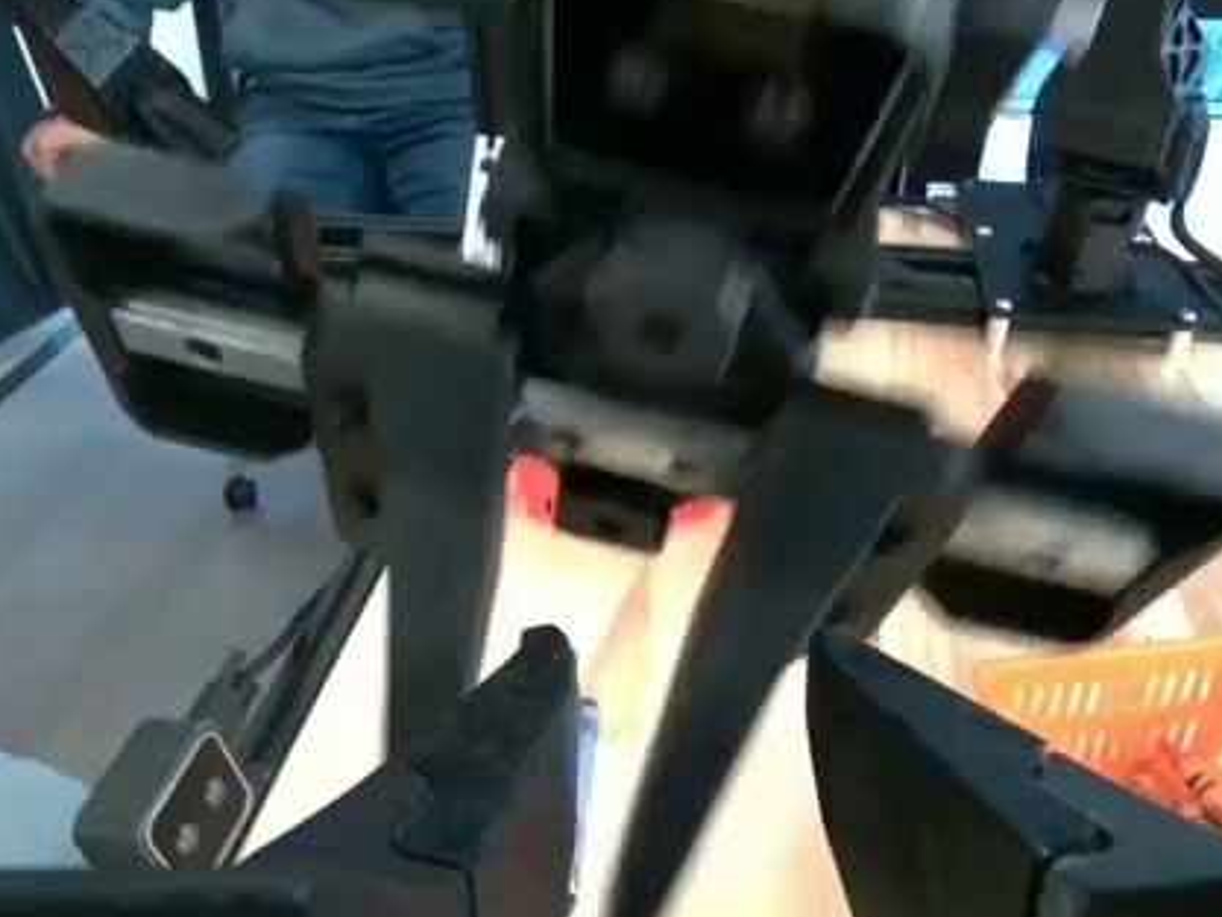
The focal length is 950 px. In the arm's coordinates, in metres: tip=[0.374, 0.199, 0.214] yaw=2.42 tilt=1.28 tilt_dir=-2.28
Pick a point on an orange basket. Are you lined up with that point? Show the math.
Orange basket: pixel (1220, 698)
Spot straight below the gripper: (705, 748)
Gap right in the picture: about 0.199 m
Gap up in the picture: about 0.151 m
Picture right, in the arm's axes = (cos(yaw), sin(yaw)) = (cos(2.42), sin(2.42)) = (-0.751, 0.661)
Picture up, in the arm's axes = (-sin(yaw), cos(yaw)) = (-0.661, -0.751)
Move = gap right * picture right + gap up * picture up = 0.199 * (-0.751, 0.661) + 0.151 * (-0.661, -0.751) = (-0.249, 0.018) m
Goal = tip + move = (0.374, 0.199) + (-0.249, 0.018) = (0.125, 0.217) m
Length of the move = sqrt((-0.249)^2 + 0.018^2) = 0.250 m
Lined up (within 0.02 m)? 0.250 >= 0.02, so no
